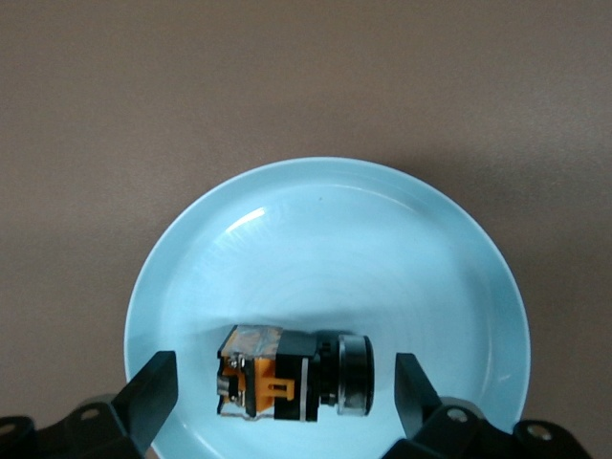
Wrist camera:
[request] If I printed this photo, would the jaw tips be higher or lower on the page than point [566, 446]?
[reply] In the photo, the jaw tips appear higher than point [566, 446].
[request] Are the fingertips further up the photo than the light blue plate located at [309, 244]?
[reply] No.
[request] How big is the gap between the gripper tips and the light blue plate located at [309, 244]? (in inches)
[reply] Distance is 2 inches.
